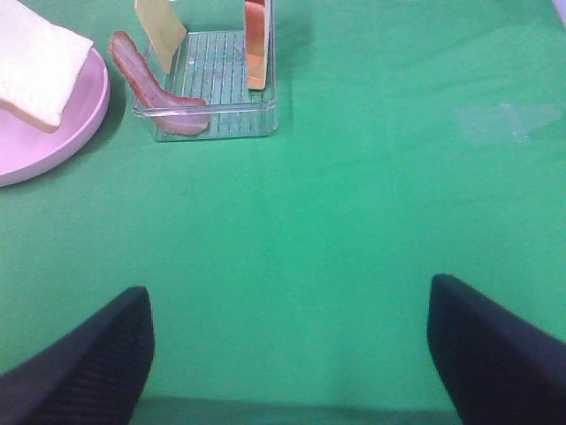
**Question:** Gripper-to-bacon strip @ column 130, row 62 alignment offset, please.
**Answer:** Left by 5 inches and up by 2 inches.

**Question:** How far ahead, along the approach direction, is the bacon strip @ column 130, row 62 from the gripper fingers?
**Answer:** 12 inches.

